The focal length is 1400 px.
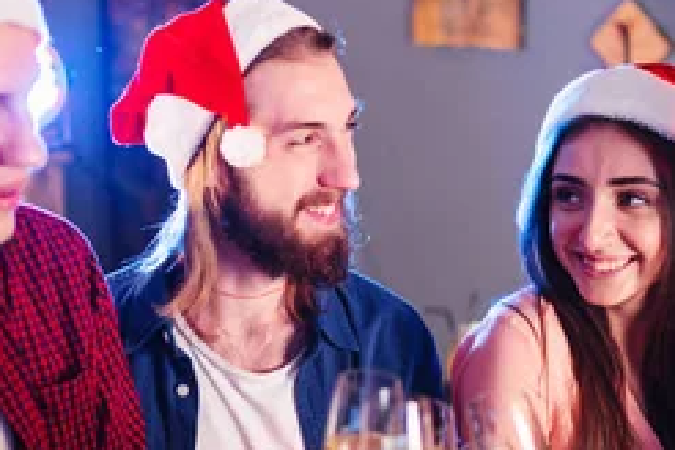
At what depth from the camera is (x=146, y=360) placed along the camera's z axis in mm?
2051

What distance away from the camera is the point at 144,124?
238 centimetres

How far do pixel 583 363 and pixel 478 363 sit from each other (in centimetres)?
14

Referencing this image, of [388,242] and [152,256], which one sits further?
[388,242]

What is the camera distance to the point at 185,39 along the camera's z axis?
88.5 inches

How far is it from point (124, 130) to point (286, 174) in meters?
0.41

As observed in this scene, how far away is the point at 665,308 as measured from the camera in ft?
6.61

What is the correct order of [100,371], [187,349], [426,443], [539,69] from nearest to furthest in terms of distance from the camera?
1. [426,443]
2. [100,371]
3. [187,349]
4. [539,69]

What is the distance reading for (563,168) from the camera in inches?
79.6

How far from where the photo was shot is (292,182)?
2150mm

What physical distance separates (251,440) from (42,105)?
596 millimetres

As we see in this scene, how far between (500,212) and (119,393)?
115 inches

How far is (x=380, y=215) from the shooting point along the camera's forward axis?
15.7 ft

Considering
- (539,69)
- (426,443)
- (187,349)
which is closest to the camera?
(426,443)

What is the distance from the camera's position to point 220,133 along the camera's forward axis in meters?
2.21

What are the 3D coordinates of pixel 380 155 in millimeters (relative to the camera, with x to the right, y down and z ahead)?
(143, -234, 4771)

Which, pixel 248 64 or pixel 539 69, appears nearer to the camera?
pixel 248 64

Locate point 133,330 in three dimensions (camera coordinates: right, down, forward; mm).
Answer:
(-304, 157, 2080)

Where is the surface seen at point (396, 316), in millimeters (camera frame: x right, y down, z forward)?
(92, 144, 2186)

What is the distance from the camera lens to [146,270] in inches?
87.8

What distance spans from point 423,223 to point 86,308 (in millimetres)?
3014

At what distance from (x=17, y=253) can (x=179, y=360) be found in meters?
0.40

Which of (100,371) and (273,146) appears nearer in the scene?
(100,371)
